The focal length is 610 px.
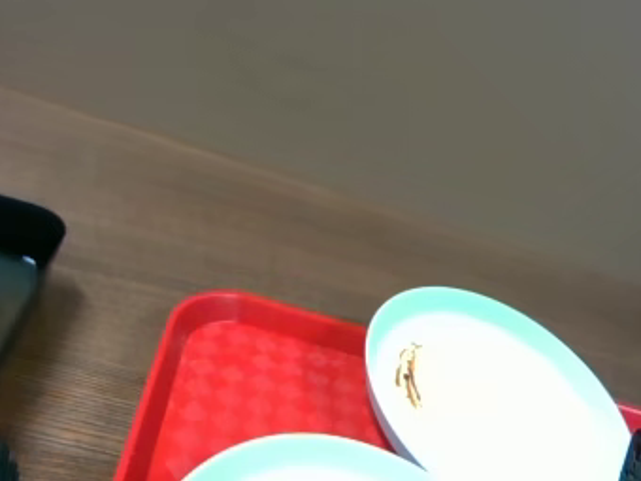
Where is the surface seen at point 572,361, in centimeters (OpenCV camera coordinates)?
(17.5, 8.4, 42.4)

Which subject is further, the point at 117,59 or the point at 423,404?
the point at 117,59

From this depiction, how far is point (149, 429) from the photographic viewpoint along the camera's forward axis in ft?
0.97

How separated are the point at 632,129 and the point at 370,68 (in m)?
0.28

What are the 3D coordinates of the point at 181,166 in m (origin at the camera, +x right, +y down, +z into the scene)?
(-0.127, -0.067, 0.563)

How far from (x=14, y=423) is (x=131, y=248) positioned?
172 mm

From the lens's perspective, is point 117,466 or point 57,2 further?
point 57,2

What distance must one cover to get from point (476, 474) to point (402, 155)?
34.6 cm

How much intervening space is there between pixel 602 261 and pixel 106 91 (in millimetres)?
561

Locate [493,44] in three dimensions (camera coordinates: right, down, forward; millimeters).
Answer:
(158, -179, 563)

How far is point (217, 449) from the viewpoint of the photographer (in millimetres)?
305

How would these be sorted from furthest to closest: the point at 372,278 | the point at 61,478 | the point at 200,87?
the point at 200,87
the point at 372,278
the point at 61,478

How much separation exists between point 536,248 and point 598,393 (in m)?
0.29

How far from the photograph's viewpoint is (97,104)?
56.8cm

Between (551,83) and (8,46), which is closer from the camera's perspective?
(8,46)

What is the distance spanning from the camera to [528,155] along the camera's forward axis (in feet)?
2.05

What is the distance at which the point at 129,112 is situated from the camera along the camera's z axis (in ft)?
1.88

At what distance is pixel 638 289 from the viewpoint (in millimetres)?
721

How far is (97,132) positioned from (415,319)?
1.112 feet

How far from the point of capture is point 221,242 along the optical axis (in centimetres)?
48.0

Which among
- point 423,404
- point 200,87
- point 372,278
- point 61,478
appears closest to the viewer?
point 61,478

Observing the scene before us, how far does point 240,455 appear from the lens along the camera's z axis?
0.946 ft

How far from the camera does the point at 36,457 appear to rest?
0.878 feet
